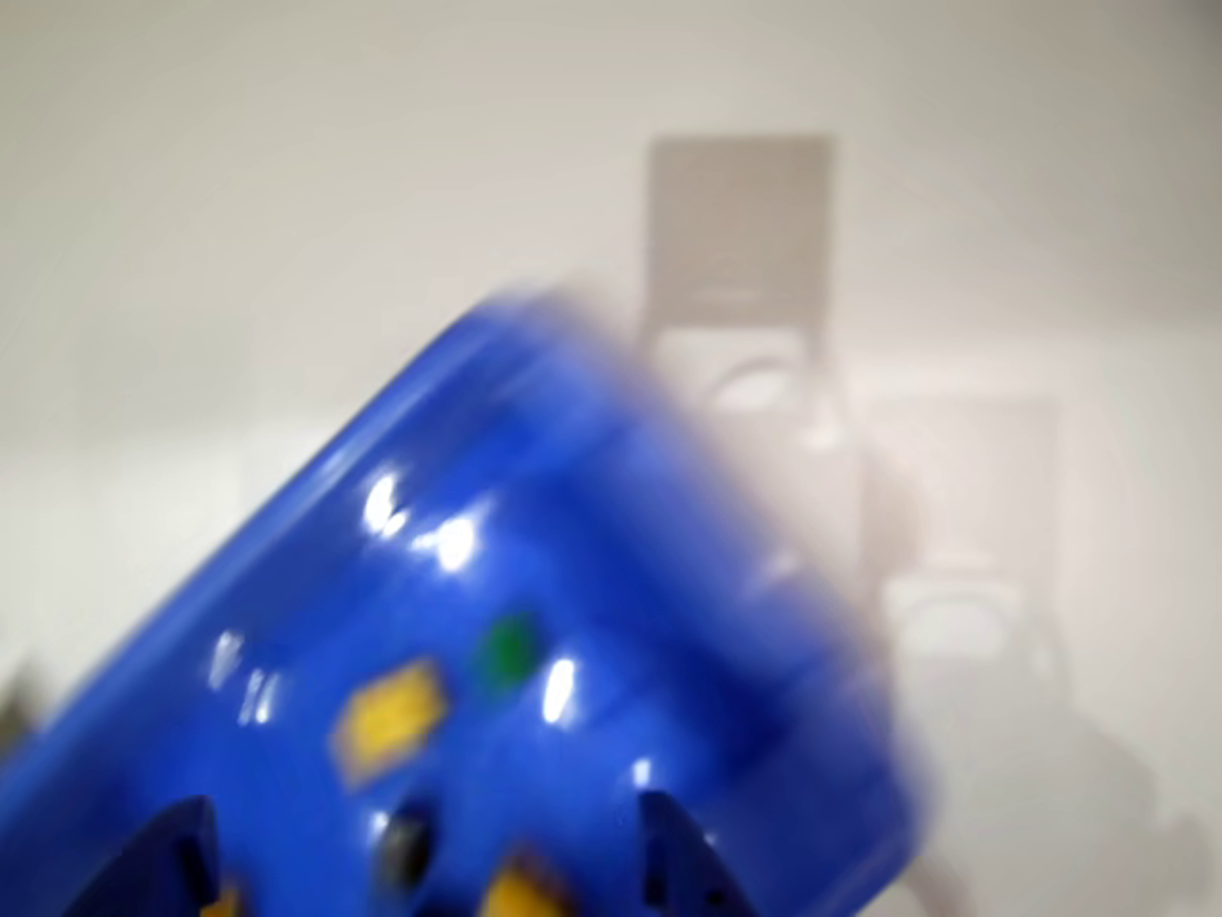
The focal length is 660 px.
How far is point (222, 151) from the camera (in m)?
0.198
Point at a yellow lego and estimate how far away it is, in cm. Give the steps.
Position in the image: (392, 715)
Endpoints: (334, 748), (444, 694)
Size in the image = √((444 − 334)² + (748 − 694)²) = 123 px
Physical size ≈ 3.7 cm
Depth = focal length × physical size ÷ size in the image = 660 × 3.7 ÷ 123 = 19.9 cm
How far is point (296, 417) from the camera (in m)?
0.200
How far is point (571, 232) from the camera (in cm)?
19.0
